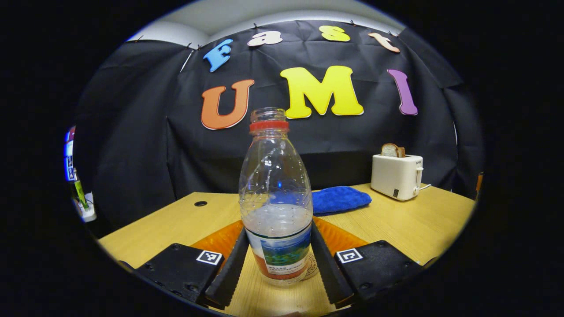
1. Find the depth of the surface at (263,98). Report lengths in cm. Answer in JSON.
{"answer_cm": 57.7}
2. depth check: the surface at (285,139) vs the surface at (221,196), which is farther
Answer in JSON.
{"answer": "surface at (221,196)"}
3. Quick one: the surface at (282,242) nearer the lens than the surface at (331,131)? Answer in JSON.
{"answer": true}
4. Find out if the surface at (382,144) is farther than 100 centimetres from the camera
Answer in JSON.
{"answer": false}
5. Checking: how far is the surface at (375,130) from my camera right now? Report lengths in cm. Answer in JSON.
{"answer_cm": 49.3}
